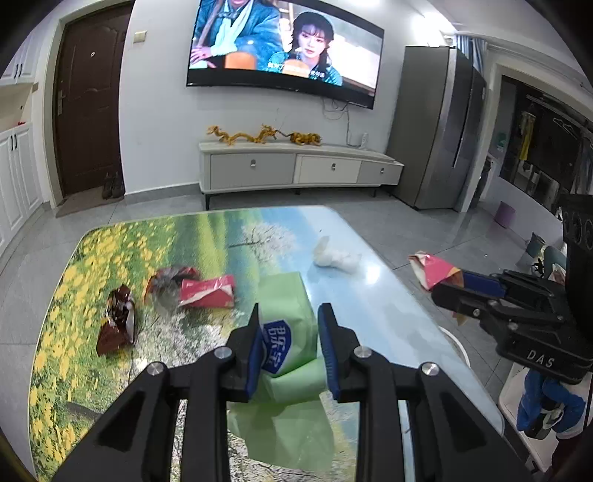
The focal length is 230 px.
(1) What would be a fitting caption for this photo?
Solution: A gripper holds a light green wrapper above a table with a nature-scene cover.
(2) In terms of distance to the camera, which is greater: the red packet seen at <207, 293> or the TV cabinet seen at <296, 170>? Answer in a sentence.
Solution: Given the red packet seen at <207, 293> and the TV cabinet seen at <296, 170>, the farther one from the lens is the TV cabinet.
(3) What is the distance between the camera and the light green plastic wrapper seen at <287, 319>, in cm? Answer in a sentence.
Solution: Measured from the camera, the light green plastic wrapper seen at <287, 319> is 9.6 centimetres away.
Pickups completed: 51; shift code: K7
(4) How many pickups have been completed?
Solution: 51 pickups
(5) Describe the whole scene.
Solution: A table with a colourful cover of trees and yellow flowers has crumpled wrappers and a white wad on it, while a gripper in front holds a light green wrapper. A second gripper on the right holds a red and pale wrapper. Behind them are a wall-mounted TV, a low white and grey cabinet with a golden dragon-like ornament, a tall grey fridge and a dark brown door.
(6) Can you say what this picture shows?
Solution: Black gripper jaws hold a light green plastic wrapper over a table scattered with crumpled wrappers, in a room with a wall-mounted TV.
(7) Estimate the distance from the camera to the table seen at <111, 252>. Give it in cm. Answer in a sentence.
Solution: From the viewpoint of this photo, the table seen at <111, 252> is 31.1 centimetres away.
